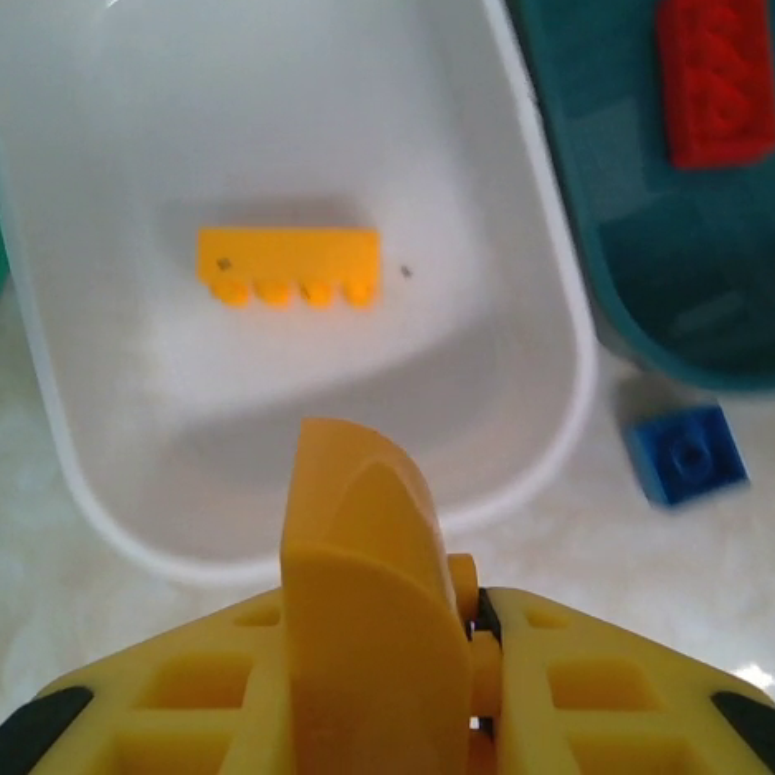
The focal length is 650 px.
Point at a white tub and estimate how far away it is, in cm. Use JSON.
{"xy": [572, 377], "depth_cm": 19.2}
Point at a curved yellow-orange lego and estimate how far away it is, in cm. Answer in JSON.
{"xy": [367, 544], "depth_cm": 6.4}
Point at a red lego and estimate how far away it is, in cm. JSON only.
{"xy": [721, 73], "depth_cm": 23.7}
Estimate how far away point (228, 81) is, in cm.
25.9
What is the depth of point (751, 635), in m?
0.253
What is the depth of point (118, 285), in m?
0.246
